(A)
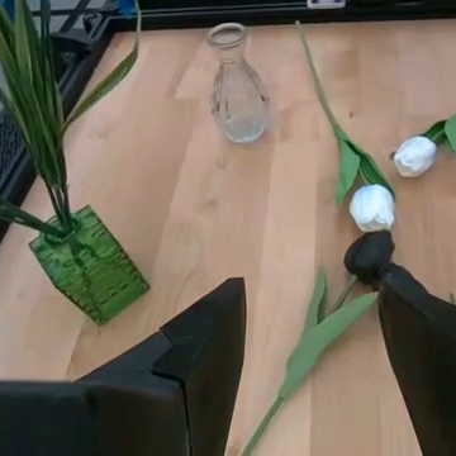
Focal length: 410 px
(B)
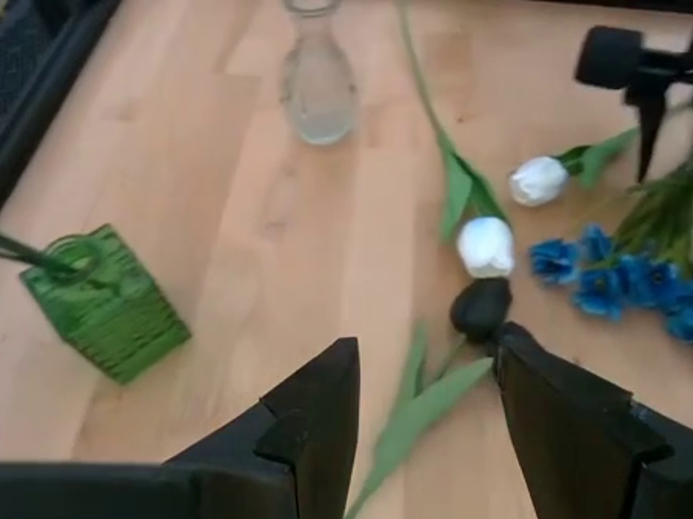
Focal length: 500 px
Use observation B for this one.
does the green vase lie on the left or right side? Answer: Left.
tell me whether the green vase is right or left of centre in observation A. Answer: Left.
